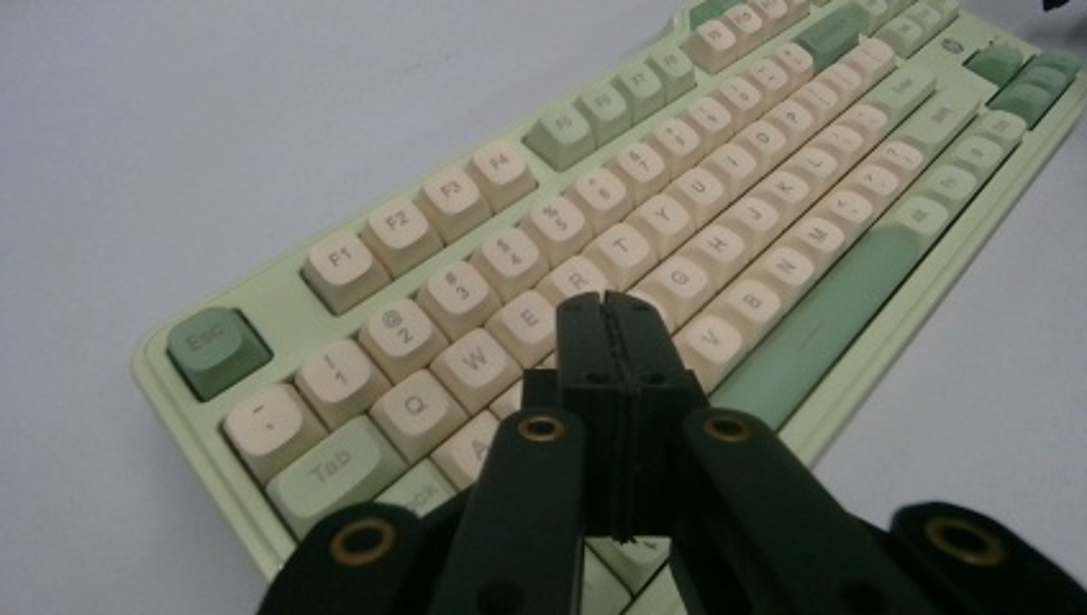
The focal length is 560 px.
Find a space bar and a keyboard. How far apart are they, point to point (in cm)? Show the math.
Space bar: pixel (783, 367), depth ≈ 15.1 cm
Keyboard: pixel (772, 183), depth ≈ 18.8 cm
Difference in the image plane ≈ 6.0 cm
Depth difference = 18.8 - 15.1 = 3.7 cm
Straight-line distance = √(difference in the image plane² + depth difference²) = √(6.0² + 3.7²) = 7.0 cm
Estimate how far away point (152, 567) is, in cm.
14.1
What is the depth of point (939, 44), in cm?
25.0
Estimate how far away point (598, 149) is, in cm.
19.4
